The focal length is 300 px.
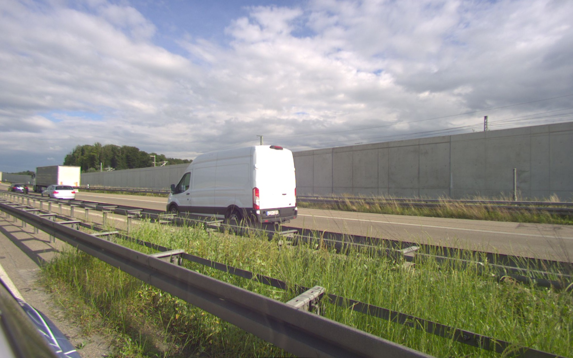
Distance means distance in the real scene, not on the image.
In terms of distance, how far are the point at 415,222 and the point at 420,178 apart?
1136cm

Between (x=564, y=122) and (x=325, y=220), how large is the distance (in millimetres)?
19441

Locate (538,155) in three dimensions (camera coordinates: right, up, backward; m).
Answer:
(15.87, 1.33, -18.43)

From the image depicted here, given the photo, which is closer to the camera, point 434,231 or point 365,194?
point 365,194

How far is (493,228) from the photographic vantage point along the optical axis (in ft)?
37.0

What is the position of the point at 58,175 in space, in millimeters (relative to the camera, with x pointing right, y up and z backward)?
(-29898, 270, -39916)

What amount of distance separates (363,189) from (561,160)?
1734 centimetres

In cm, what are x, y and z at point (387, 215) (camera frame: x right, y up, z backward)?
(598, -209, -1696)

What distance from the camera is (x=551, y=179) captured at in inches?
710

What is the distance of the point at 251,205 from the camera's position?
8.83 m

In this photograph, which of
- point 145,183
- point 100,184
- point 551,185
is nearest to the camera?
point 551,185

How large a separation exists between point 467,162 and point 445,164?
1.37 metres

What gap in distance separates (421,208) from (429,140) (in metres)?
7.60

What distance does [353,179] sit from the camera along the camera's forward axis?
770cm

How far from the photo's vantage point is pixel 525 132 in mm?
18878

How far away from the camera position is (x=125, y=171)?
2255 inches

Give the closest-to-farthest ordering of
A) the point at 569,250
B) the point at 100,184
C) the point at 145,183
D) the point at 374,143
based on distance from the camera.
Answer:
1. the point at 569,250
2. the point at 374,143
3. the point at 145,183
4. the point at 100,184

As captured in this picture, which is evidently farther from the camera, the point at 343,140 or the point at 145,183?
the point at 145,183

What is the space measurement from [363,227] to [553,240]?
578 centimetres

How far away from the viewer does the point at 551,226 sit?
11926mm

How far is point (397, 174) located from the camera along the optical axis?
24133mm

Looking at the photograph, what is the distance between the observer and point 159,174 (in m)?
49.5

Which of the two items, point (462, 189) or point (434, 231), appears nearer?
point (434, 231)
